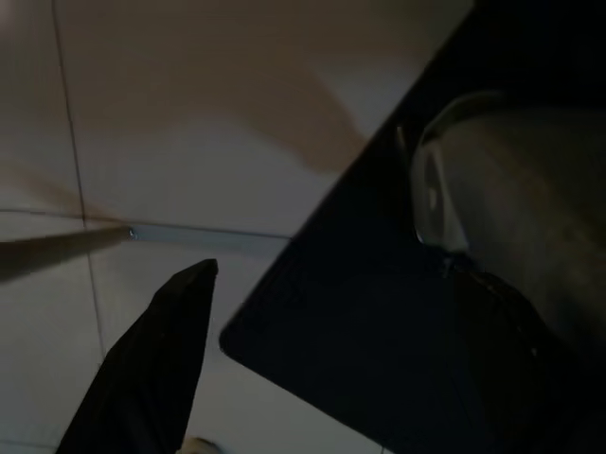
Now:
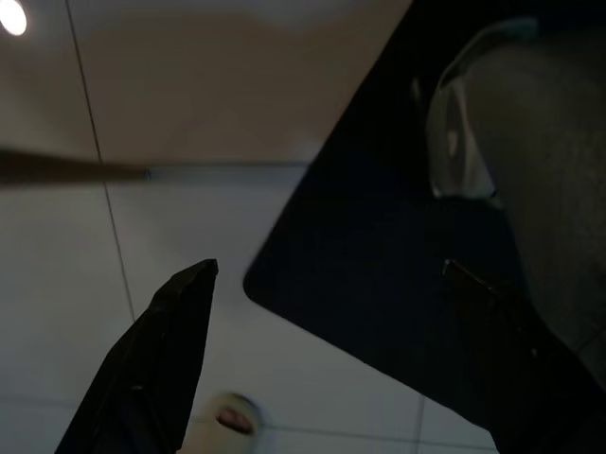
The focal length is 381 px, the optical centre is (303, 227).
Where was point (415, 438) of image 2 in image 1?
out of view
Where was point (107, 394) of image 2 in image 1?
on the gripper
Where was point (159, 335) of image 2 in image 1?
on the gripper
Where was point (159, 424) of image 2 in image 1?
on the gripper
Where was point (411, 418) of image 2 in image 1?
out of view
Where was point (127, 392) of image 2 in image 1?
on the gripper
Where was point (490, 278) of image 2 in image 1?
on the gripper
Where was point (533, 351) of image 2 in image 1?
on the gripper
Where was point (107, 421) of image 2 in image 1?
on the gripper
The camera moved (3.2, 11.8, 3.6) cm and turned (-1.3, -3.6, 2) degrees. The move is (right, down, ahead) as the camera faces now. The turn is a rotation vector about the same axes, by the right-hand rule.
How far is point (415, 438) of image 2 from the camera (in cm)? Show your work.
Same point in image 1: out of view, so can't triangulate
Depth ≈ 60.5 cm
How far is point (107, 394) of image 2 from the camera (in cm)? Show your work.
Same point in image 1: it moves with the camera, so can't triangulate
Depth ≈ 6.5 cm
